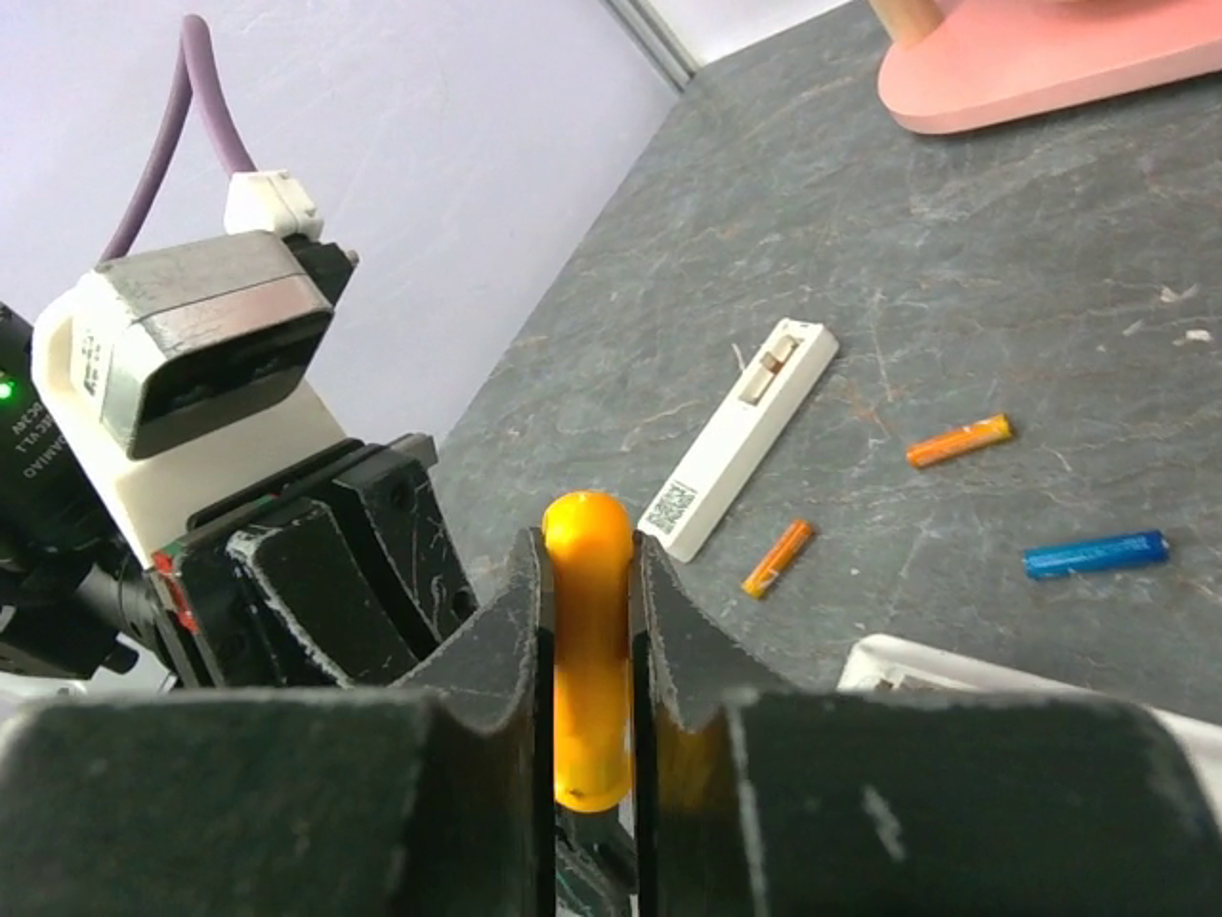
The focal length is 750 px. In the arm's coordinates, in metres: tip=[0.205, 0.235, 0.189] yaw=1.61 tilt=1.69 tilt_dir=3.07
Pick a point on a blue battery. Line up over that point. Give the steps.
Blue battery: pixel (1138, 549)
Where the gripper would land: (977, 822)
Gap right in the image ≈ 0.084 m
Gap up in the image ≈ 0.059 m
Image right, in the arm's axes = (cos(yaw), sin(yaw)) = (cos(1.61), sin(1.61)) = (-0.039, 0.999)
Image up, in the arm's axes = (-sin(yaw), cos(yaw)) = (-0.999, -0.039)
Move = gap right * image right + gap up * image up = 0.084 * (-0.039, 0.999) + 0.059 * (-0.999, -0.039) = (-0.062, 0.082) m
Target = tip + move = (0.205, 0.235) + (-0.062, 0.082) = (0.143, 0.317) m
Distance to move = sqrt((-0.062)^2 + 0.082^2) = 0.103 m
Lined up before moving (within 0.02 m)? 0.103 >= 0.02, so no
